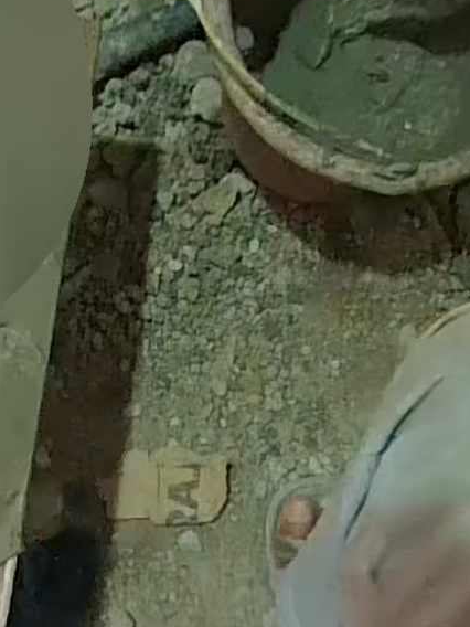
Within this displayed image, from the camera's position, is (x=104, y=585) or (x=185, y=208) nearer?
(x=104, y=585)

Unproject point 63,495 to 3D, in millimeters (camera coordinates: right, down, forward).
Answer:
(-150, 159, 558)

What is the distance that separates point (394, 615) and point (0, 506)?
0.22m

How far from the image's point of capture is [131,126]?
0.63m

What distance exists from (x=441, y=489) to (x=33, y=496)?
1.348 ft

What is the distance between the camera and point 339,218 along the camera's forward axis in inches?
26.36

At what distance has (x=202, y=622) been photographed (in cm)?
57.1

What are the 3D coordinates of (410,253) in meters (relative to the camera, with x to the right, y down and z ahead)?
(0.168, -0.055, 0.682)

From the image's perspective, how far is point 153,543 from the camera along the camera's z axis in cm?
57.6

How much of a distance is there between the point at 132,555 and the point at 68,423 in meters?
0.13

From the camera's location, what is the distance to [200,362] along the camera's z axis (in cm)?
62.4

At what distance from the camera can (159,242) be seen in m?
0.62

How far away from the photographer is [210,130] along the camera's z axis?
641 millimetres

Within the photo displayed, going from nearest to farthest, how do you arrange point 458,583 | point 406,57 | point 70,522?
point 458,583
point 70,522
point 406,57

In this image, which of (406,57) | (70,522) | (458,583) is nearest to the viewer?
(458,583)

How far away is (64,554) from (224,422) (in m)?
0.19

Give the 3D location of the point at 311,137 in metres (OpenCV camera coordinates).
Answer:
(0.050, -0.118, 0.483)

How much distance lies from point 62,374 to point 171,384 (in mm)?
101

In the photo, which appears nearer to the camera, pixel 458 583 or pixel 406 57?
pixel 458 583

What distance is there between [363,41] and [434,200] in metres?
0.16

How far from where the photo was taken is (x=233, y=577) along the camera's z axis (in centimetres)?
58.5

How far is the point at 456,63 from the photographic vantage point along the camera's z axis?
0.62m

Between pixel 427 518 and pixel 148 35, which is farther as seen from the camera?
pixel 148 35
